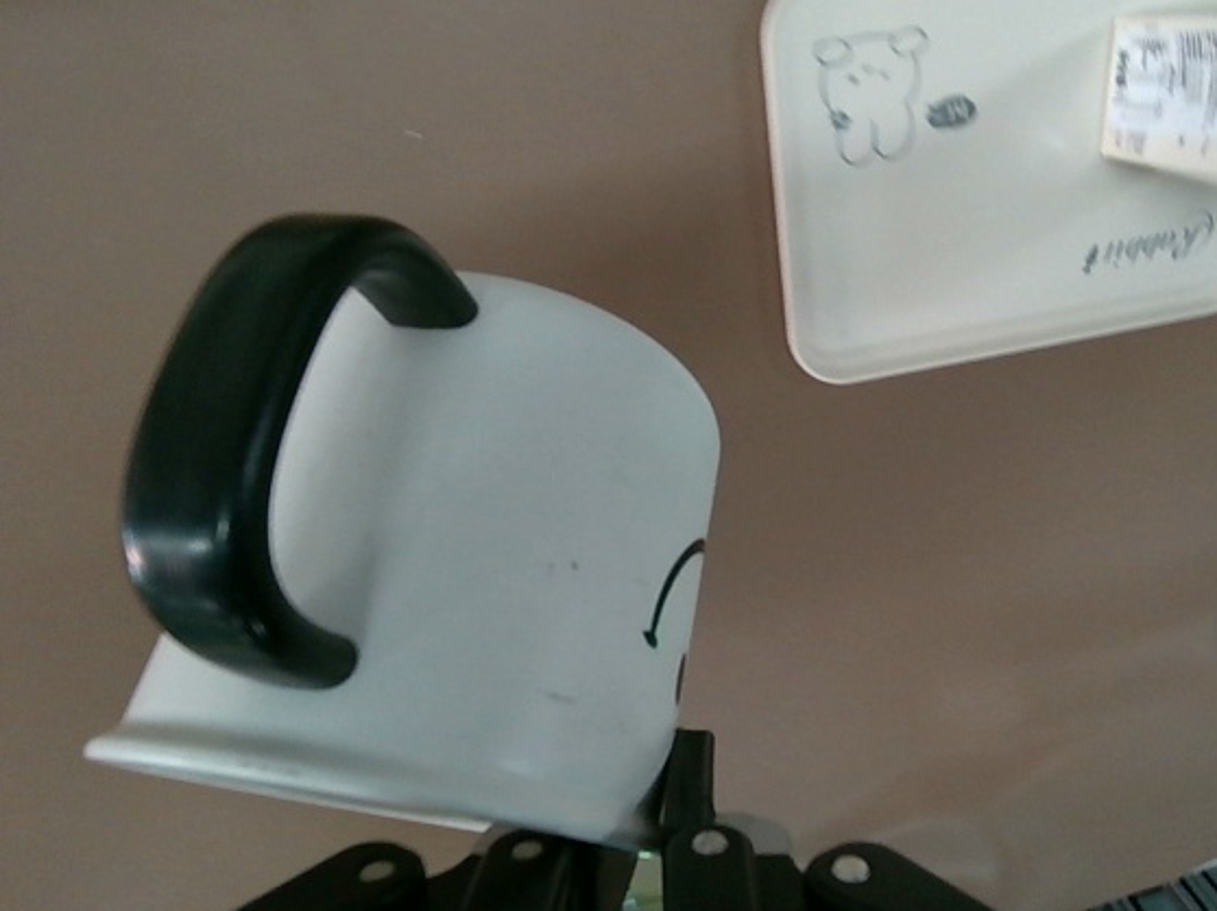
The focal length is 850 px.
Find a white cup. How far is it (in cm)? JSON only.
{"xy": [415, 543], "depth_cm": 12.6}
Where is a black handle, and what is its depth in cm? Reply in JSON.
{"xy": [221, 402], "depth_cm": 8.3}
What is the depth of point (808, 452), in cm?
52.6
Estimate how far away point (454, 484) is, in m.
0.13
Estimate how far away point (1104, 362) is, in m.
0.54
